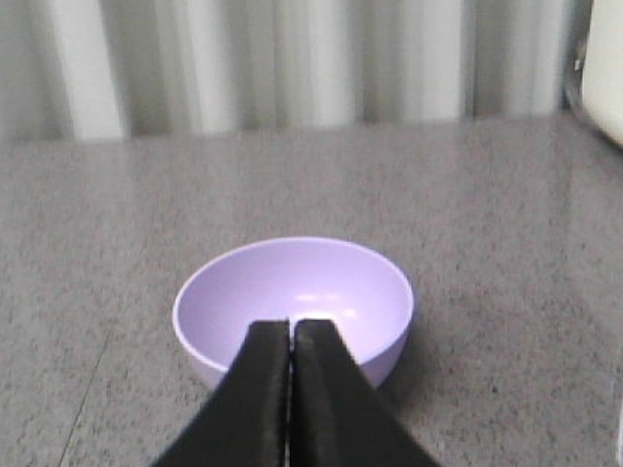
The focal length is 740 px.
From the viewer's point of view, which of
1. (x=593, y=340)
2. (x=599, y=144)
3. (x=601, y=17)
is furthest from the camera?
(x=599, y=144)

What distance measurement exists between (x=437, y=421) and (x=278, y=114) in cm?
47.8

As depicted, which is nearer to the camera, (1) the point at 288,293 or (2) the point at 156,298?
(1) the point at 288,293

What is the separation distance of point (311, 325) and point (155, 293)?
431 mm

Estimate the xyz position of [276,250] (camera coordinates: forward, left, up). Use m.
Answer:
(0.470, 0.022, -0.010)

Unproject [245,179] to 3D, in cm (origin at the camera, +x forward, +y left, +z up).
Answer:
(68.7, 6.1, 5.0)

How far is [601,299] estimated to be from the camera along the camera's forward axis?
498 mm

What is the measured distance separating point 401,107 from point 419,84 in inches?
1.29

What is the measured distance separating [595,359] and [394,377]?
4.65 inches

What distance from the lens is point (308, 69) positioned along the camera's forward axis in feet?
2.564

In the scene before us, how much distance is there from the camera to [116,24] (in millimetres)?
747

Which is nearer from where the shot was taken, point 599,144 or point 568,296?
point 568,296

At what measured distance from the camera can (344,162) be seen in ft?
2.324

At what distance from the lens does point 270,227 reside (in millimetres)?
604

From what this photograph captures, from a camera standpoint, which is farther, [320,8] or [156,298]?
[320,8]

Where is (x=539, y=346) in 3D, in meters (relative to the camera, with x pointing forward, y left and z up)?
(0.461, -0.138, -0.068)

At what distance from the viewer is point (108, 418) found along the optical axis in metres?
0.426

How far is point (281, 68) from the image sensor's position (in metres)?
0.791

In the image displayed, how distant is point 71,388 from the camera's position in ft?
1.473

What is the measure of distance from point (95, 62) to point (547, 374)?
545mm

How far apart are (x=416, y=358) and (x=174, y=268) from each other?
0.201 metres

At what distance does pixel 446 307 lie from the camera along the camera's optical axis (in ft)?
1.633

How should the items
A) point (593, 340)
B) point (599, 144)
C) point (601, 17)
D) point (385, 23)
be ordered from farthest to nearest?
point (385, 23)
point (599, 144)
point (601, 17)
point (593, 340)
